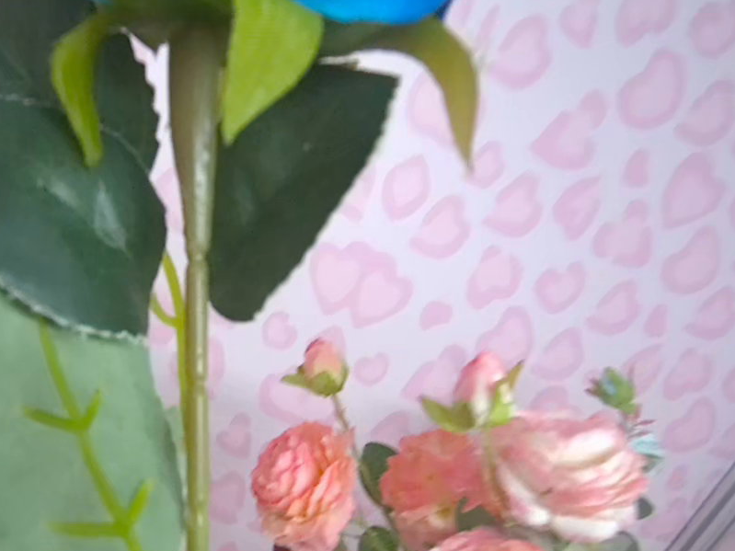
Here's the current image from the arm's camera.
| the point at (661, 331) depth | 826mm |
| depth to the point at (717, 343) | 856mm |
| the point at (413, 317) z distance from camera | 701mm |
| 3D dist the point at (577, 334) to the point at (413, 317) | 202mm |
